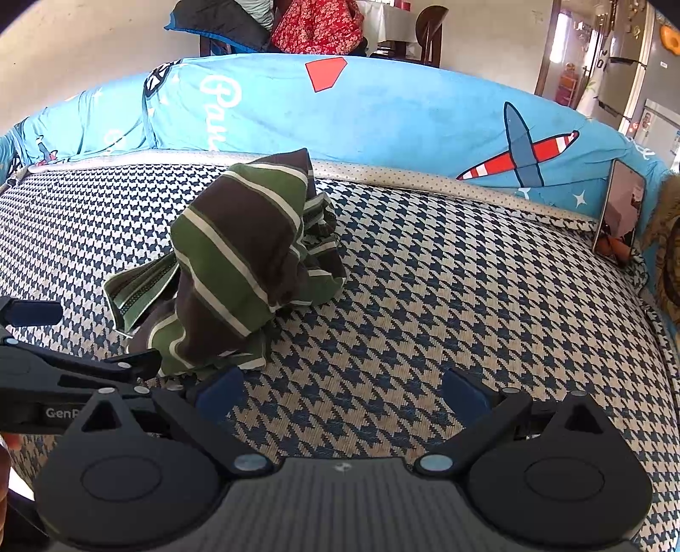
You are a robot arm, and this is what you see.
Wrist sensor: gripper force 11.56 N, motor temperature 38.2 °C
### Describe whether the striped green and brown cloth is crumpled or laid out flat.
The striped cloth is crumpled in a heap.

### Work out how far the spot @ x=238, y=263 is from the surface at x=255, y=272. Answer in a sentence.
The distance separating the spot @ x=238, y=263 and the surface at x=255, y=272 is roughly 13 mm.

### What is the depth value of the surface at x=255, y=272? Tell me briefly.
The surface at x=255, y=272 is at a depth of 197 mm.

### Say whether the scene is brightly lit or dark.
Brightly lit.

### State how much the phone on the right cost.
Can't tell from the photo.

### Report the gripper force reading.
11.56 N

